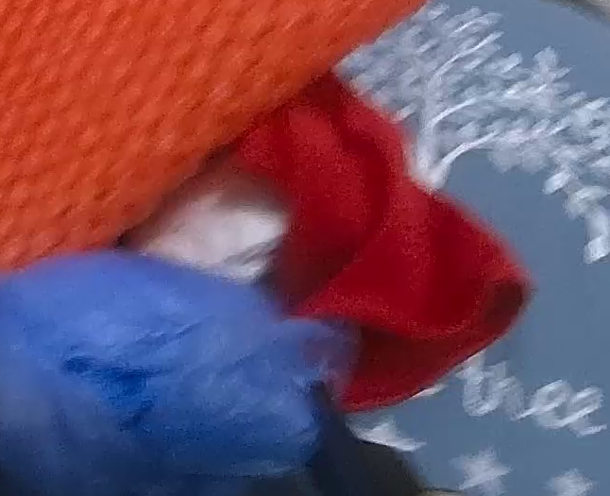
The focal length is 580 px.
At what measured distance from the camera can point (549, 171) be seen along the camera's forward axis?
0.23m

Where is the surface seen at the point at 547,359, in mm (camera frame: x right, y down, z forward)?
(76, 33, 165)

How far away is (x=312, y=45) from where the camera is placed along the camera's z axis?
0.13 metres

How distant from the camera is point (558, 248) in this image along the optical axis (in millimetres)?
196

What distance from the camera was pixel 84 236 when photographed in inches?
4.89

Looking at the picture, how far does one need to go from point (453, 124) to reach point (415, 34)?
79 mm

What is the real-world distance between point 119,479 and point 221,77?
86 millimetres

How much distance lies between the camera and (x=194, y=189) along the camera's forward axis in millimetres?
147

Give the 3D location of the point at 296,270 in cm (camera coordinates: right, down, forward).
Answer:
(-0.2, 0.6, 14.8)

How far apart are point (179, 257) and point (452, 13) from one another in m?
0.25

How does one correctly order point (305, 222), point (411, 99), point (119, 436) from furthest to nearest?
1. point (411, 99)
2. point (305, 222)
3. point (119, 436)

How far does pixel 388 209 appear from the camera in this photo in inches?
5.81

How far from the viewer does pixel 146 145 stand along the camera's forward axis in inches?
4.83

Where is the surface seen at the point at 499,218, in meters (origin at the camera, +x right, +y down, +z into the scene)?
(0.072, -0.010, 0.203)

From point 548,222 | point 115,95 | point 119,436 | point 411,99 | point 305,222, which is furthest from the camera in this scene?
point 411,99

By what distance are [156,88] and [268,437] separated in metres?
0.08

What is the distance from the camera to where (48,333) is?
84 mm

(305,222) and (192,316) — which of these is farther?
(305,222)

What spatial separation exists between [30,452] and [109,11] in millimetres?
100

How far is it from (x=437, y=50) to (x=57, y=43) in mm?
210

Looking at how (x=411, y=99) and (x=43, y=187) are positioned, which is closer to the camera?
(x=43, y=187)

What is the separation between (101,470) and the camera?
0.274 feet
